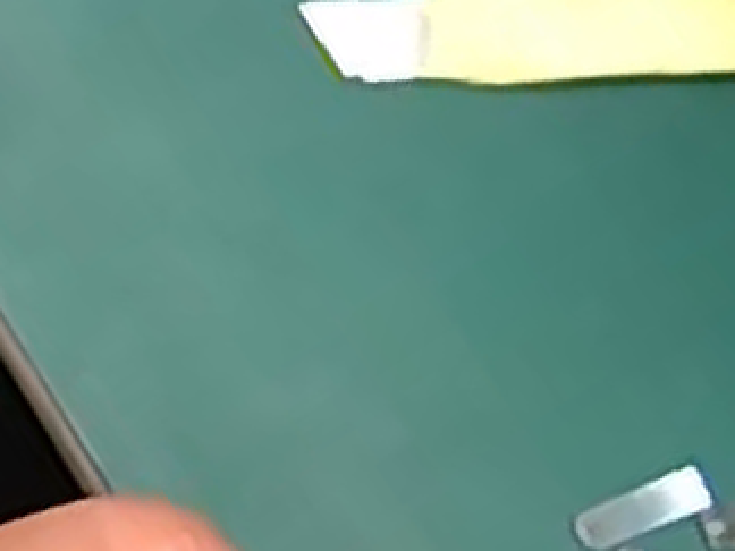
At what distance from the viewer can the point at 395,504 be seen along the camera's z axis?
37.2 cm

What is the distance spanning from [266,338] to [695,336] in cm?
8.9

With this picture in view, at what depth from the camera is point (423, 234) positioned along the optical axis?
38.4cm

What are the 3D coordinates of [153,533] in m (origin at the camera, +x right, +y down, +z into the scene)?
(-0.036, 0.044, 0.304)

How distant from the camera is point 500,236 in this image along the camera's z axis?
1.262 ft

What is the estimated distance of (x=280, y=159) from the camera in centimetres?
38.6

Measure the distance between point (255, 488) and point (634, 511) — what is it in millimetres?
77

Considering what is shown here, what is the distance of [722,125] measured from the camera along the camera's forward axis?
15.42 inches

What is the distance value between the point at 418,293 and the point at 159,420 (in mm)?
60

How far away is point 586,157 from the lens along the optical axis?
0.388 m

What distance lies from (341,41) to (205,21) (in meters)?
0.030

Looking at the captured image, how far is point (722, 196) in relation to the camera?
39.0 cm

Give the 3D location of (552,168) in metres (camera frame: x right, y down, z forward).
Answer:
(0.039, -0.023, 0.388)

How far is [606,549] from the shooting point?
0.373 metres

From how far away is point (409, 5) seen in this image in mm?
391

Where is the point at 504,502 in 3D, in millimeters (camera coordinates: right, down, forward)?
(28, 46, 374)

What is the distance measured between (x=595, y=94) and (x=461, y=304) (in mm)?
54

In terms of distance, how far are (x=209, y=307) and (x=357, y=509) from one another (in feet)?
0.170
